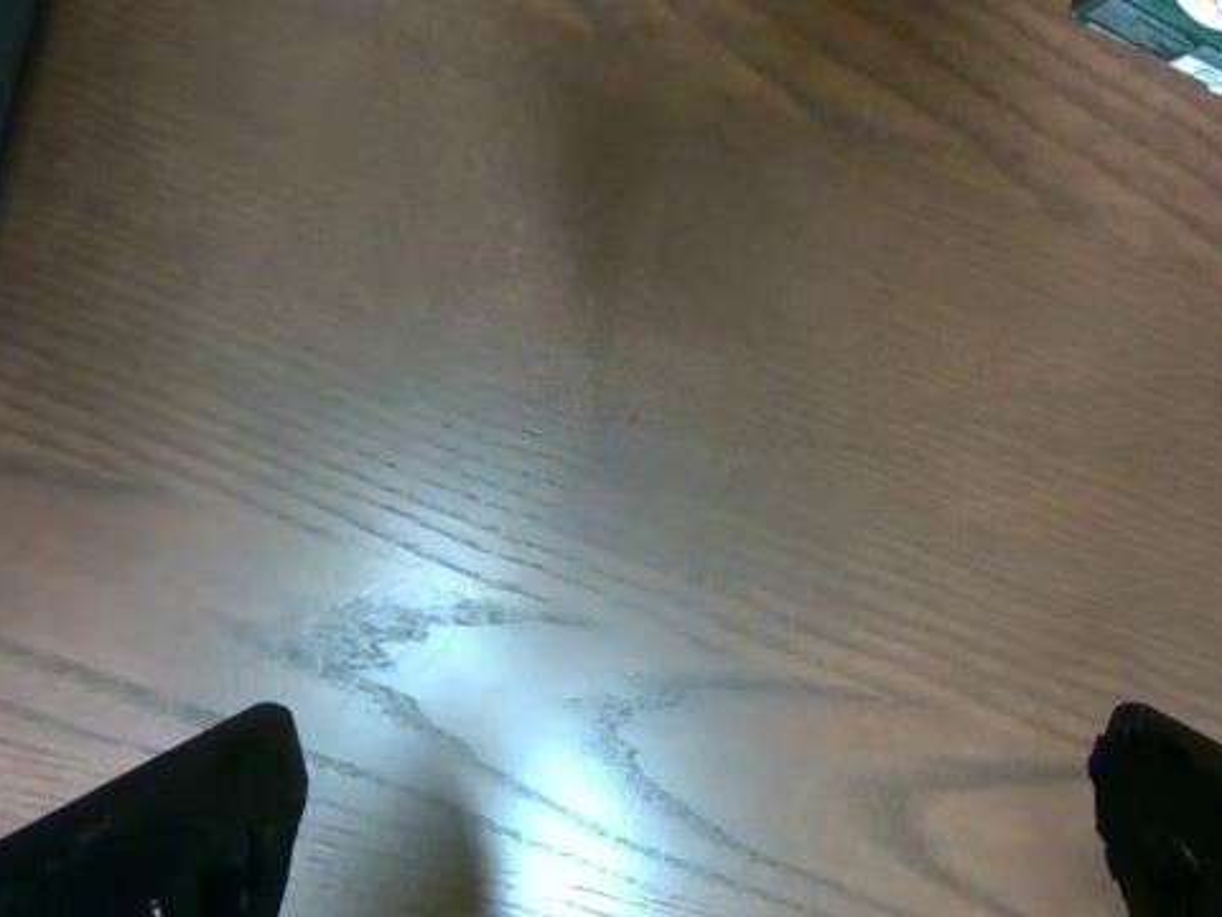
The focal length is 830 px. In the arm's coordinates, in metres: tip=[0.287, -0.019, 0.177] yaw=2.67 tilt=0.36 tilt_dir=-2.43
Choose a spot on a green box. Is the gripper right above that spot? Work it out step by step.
Green box: at (1220, 39)
Where the gripper would land: (607, 493)
Gap right in the picture ≈ 0.191 m
Gap up in the picture ≈ 0.148 m
Picture right, in the arm's axes = (cos(yaw), sin(yaw)) = (cos(2.67), sin(2.67)) = (-0.891, 0.454)
Picture up, in the arm's axes = (-sin(yaw), cos(yaw)) = (-0.454, -0.891)
Move = gap right * picture right + gap up * picture up = 0.191 * (-0.891, 0.454) + 0.148 * (-0.454, -0.891) = (-0.237, -0.045) m
New position = tip + move = (0.287, -0.019) + (-0.237, -0.045) = (0.050, -0.064) m
Distance to move = sqrt((-0.237)^2 + (-0.045)^2) = 0.241 m
Lined up (within 0.02 m)? 0.241 >= 0.02, so no
